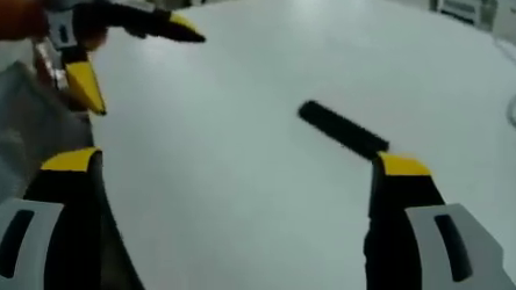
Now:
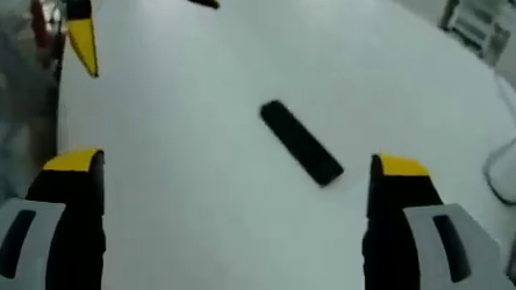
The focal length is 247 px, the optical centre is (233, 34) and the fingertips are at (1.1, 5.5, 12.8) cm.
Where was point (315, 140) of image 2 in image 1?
[354, 125]
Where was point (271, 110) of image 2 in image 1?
[308, 109]
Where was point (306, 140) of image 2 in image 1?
[347, 127]
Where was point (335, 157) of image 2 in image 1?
[378, 135]
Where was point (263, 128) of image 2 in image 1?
[303, 125]
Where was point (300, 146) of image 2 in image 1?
[342, 133]
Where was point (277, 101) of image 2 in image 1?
[312, 101]
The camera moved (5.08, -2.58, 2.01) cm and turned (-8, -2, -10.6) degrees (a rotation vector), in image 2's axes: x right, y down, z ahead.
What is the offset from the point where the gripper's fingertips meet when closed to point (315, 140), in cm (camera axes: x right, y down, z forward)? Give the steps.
Same point in image 1: (354, 125)
Lens distortion: too large to triangulate
Depth: about 29.9 cm
Right of the camera: about 11.0 cm
Down from the camera: about 14.5 cm
From the fingertips = (right, down, depth) - fingertips = (11.0, 14.5, 29.9) - (1.1, 5.5, 12.8) = (9.9, 9.0, 17.1) cm
Between the fingers? no
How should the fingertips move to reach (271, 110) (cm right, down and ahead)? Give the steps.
Same point in image 1: (308, 109)
Lens distortion: small
With the camera's turn undone = (308, 109) rotated by (8, 2, 10.6) degrees = (303, 86)
Parallax in x = 303 - 271 = 32 px
Pixels from centre = 303 - 233 = 70 px
Depth = (focal length * move right - pixels from centre * move ahead) / parallax = (247 * 5.08 - 70 * 2.01) / 32 = (1254.76 - 140.7) / 32 = 1114.06 / 32 = 34.8 cm
Right of the camera: about 5.5 cm
Down from the camera: about 11.3 cm
From the fingertips = (right, down, depth) - fingertips = (5.5, 11.3, 34.8) - (1.1, 5.5, 12.8) = (4.4, 5.8, 22.0) cm
Between the fingers? no
